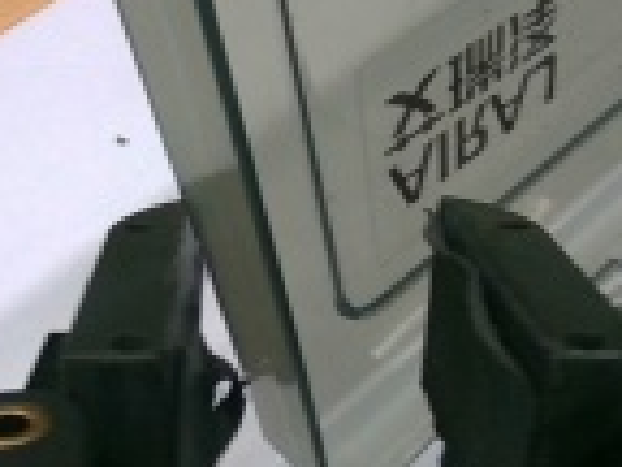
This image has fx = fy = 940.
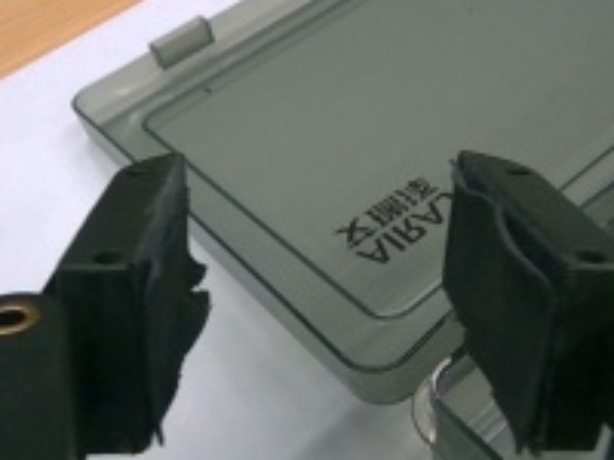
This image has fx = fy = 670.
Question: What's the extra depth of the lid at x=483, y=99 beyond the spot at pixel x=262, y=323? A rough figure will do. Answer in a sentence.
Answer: Depth-wise, the lid at x=483, y=99 exceeds the spot at pixel x=262, y=323 by 1 inch.

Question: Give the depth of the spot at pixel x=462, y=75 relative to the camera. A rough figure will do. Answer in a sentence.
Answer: The distance between the camera and the spot at pixel x=462, y=75 comes out to 8 inches.

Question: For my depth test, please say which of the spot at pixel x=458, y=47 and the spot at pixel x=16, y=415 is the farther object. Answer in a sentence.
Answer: Of the spot at pixel x=458, y=47 and the spot at pixel x=16, y=415, the more remote from the camera is the spot at pixel x=458, y=47.

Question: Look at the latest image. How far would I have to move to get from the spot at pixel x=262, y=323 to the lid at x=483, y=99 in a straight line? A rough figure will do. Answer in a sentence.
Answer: The Euclidean distance from the spot at pixel x=262, y=323 to the lid at x=483, y=99 measures 3 inches.

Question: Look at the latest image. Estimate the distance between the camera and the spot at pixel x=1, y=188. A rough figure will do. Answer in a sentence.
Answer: Along the camera's viewing axis, the spot at pixel x=1, y=188 is 8 inches out.

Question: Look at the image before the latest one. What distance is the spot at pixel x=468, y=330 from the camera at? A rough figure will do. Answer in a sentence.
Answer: The depth at the spot at pixel x=468, y=330 is 4 inches.

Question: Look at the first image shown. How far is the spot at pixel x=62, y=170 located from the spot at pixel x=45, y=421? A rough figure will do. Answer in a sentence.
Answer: Measured in 3D, the distance from the spot at pixel x=62, y=170 to the spot at pixel x=45, y=421 is 6 inches.

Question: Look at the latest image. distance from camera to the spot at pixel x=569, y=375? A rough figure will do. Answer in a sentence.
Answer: Measured from the camera, the spot at pixel x=569, y=375 is 3 inches away.

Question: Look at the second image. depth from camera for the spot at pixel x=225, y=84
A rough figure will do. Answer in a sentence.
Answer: From the lens, the spot at pixel x=225, y=84 is about 8 inches away.

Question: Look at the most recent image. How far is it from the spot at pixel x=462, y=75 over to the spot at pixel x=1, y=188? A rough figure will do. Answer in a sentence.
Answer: The straight-line distance between the spot at pixel x=462, y=75 and the spot at pixel x=1, y=188 is 5 inches.

